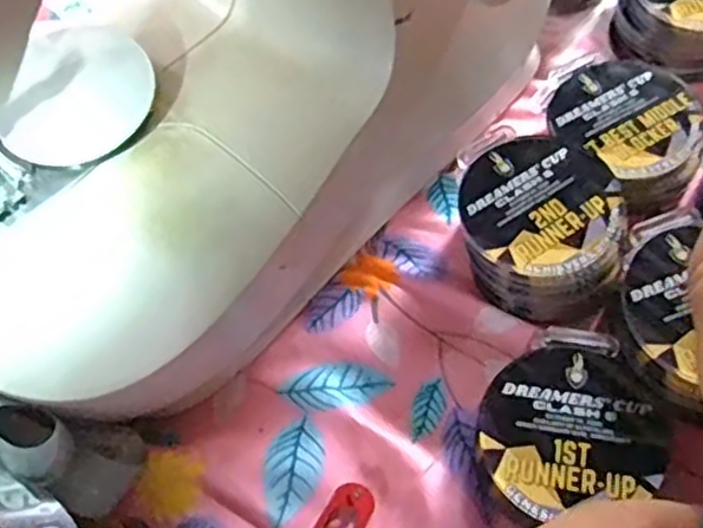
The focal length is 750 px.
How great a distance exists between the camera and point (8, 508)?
0.289m

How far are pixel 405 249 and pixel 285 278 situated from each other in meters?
0.065

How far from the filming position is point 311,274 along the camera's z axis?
384mm

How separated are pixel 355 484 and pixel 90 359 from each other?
0.123 meters

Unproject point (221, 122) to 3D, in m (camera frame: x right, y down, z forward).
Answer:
(-0.059, -0.064, 0.343)

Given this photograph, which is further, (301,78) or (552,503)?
(301,78)

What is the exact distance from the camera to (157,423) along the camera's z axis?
1.141 feet

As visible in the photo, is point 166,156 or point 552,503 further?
point 166,156

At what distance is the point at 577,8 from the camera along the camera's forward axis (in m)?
0.467

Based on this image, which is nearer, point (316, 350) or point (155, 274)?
point (155, 274)

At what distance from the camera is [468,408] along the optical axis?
0.350 metres

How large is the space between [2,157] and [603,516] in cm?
29.0

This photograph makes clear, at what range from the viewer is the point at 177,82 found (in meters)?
0.357

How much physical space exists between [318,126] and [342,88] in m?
0.021

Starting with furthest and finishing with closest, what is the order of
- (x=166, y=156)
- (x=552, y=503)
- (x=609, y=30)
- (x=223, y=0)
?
(x=609, y=30)
(x=223, y=0)
(x=166, y=156)
(x=552, y=503)

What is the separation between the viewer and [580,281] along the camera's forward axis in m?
0.338

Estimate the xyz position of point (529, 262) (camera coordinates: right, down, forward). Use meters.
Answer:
(0.080, -0.001, 0.334)

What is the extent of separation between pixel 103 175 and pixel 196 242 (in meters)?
0.055

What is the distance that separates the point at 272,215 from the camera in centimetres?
32.6

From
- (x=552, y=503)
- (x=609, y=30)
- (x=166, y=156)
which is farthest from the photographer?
(x=609, y=30)

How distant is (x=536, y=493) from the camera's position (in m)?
0.301

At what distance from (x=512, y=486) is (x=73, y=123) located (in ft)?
0.806

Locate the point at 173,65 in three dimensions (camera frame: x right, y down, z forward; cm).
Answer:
(-8.5, -9.5, 36.2)
